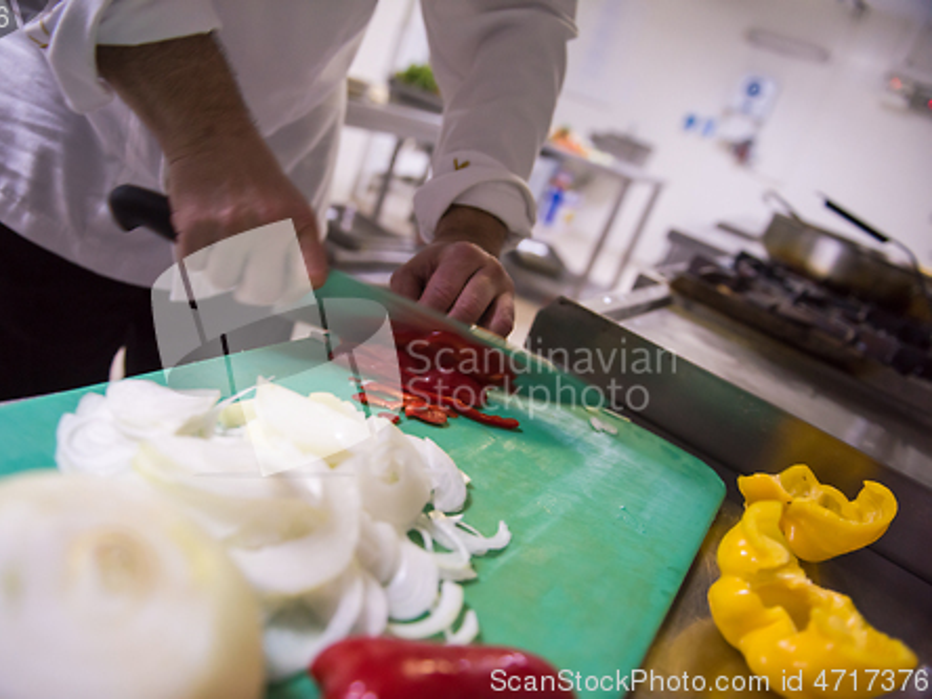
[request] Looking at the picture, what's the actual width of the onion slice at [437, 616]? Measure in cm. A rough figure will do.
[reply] It's about 1 cm across.
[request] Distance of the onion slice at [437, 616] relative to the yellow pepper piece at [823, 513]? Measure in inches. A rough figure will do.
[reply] The distance is about 9 in.
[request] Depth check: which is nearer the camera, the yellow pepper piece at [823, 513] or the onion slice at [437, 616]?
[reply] Should be the onion slice.
